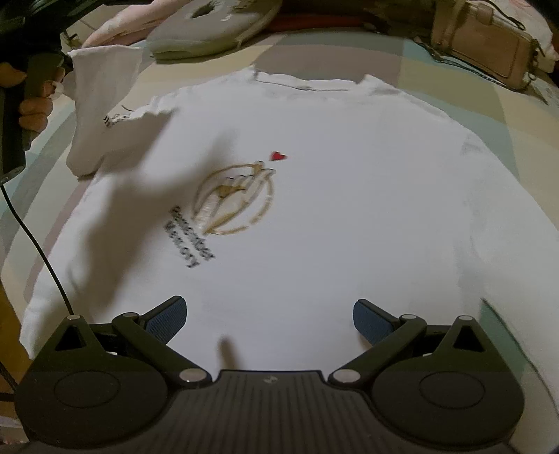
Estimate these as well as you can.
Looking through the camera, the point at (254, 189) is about 23.4 centimeters away.
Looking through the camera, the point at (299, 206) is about 21.5 centimeters away.
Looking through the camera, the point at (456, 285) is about 15.3 centimeters away.
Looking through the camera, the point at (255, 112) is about 28.8 centimeters away.
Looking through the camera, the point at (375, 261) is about 17.9 centimeters away.
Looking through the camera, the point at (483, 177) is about 18.7 centimeters away.
